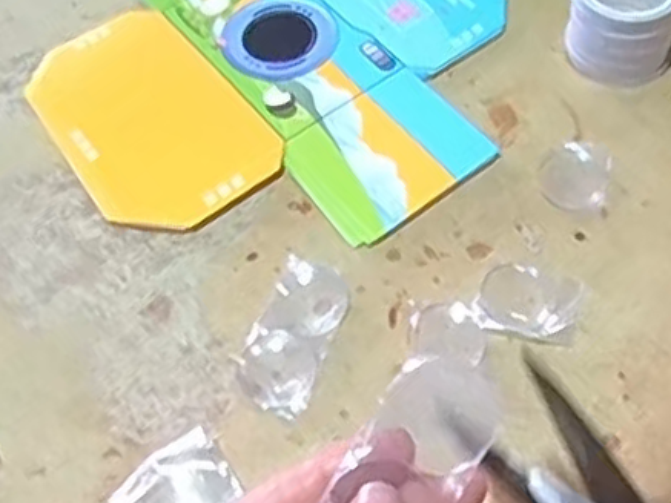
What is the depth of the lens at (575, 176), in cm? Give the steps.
Edge pixels: (539, 176), (611, 176)
Actual size ≈ 3.1 cm
Apparent size = 611 - 539 = 72 px
Focal length ≈ 920 px
Distance from the camera = focal length × actual size / apparent size = 920 × 3.1 / 72 = 39.6 cm
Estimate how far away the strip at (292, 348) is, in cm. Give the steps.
Edge pixels: (323, 265), (262, 409)
Actual size ≈ 6.1 cm
Apparent size = √((323 - 262)² + (409 - 265)²) = 156 px
Distance from the camera = focal length × actual size / apparent size = 920 × 6.1 / 156 = 36.0 cm
